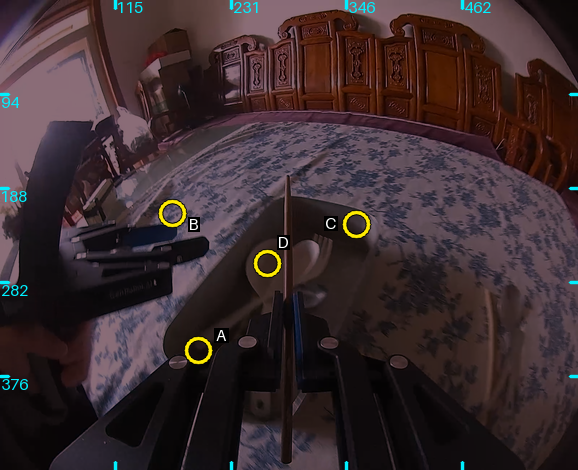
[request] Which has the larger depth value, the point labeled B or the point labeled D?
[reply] The point labeled B.
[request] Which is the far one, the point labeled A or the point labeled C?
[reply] The point labeled C.
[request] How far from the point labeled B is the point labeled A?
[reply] 284 mm.
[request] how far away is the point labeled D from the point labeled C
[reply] 99 mm.
